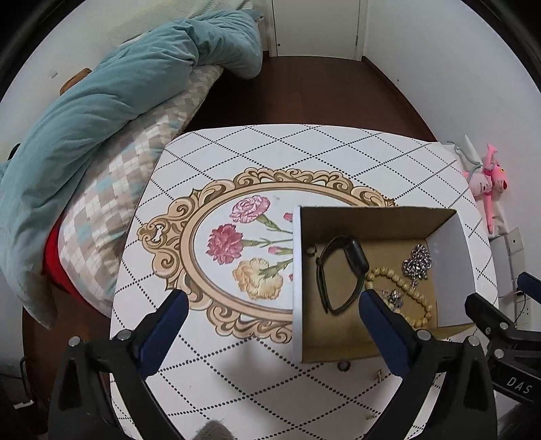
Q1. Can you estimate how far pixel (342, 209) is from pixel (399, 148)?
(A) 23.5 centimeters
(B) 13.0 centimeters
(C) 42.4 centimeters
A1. A

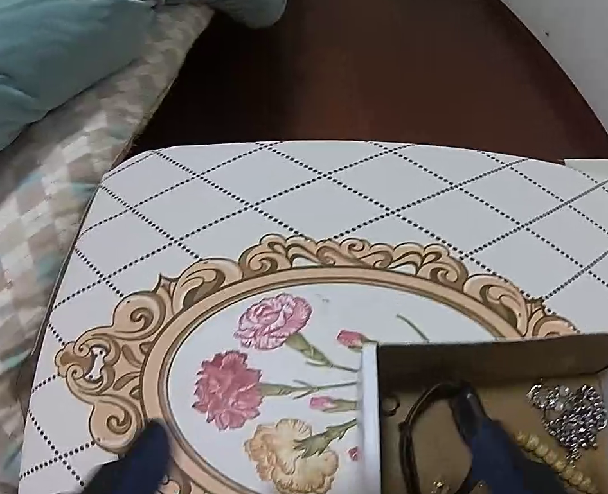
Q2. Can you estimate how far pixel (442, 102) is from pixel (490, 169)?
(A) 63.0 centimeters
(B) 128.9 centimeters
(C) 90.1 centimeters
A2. C

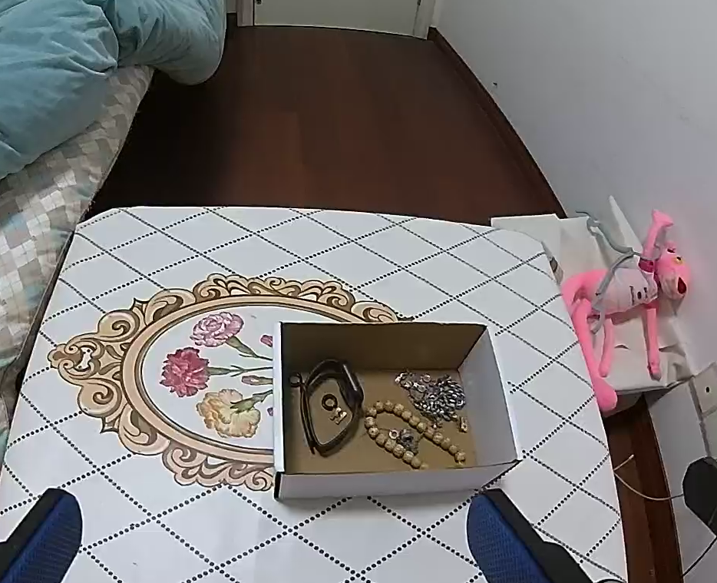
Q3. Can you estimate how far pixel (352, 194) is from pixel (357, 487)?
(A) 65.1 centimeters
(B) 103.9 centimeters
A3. B

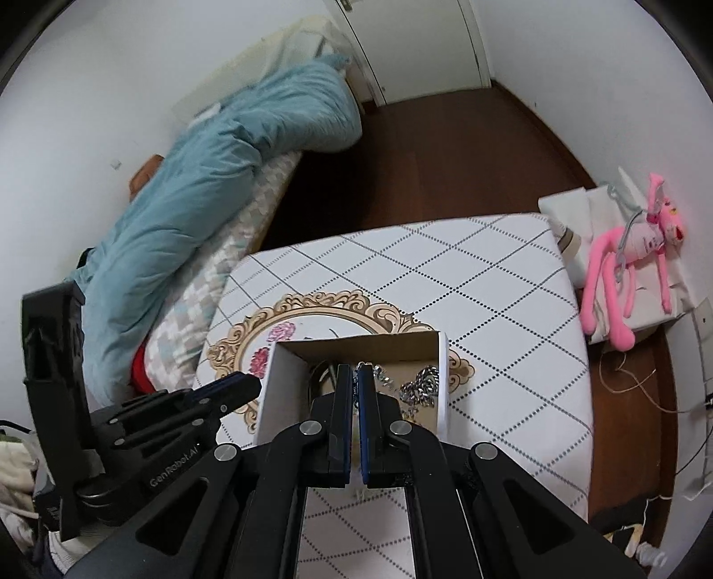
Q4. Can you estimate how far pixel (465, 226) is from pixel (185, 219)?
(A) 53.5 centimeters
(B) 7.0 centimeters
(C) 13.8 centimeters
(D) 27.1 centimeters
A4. A

